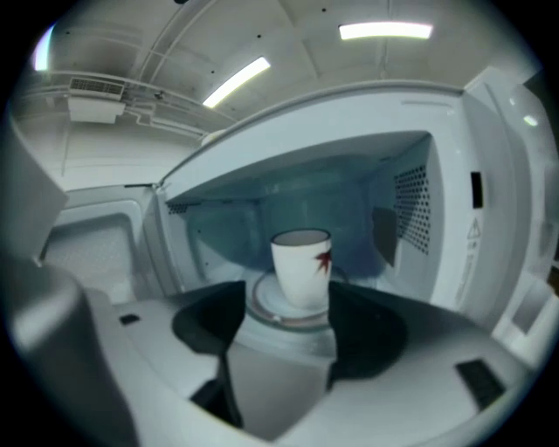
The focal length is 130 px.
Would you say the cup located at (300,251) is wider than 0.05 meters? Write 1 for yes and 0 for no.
1

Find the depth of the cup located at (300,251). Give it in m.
0.136 meters.

